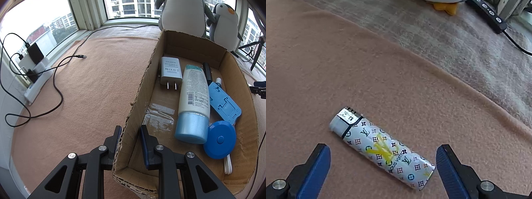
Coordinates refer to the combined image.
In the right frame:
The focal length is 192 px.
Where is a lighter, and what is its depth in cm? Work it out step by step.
Location: (382, 148)
Endpoints: (372, 161), (390, 136)
Apparent size = √((390 - 372)² + (161 - 136)²) = 31 px
Actual size ≈ 2.2 cm
Depth = focal length × actual size / apparent size = 192 × 2.2 / 31 = 13.6 cm
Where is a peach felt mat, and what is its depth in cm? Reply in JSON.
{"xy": [413, 74], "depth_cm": 16.9}
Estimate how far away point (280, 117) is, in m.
0.143
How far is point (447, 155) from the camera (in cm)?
9.9
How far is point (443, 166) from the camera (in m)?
0.101
